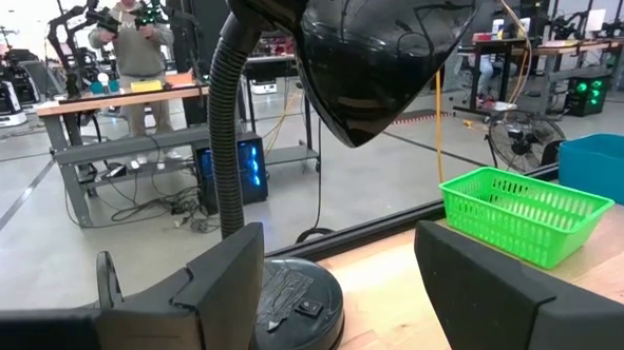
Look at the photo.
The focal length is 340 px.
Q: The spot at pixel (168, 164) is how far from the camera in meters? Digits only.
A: 2.48
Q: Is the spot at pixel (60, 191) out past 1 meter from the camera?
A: yes
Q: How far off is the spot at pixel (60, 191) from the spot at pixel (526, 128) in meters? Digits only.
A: 3.65
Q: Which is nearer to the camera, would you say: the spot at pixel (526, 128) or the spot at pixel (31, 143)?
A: spot at pixel (526, 128)
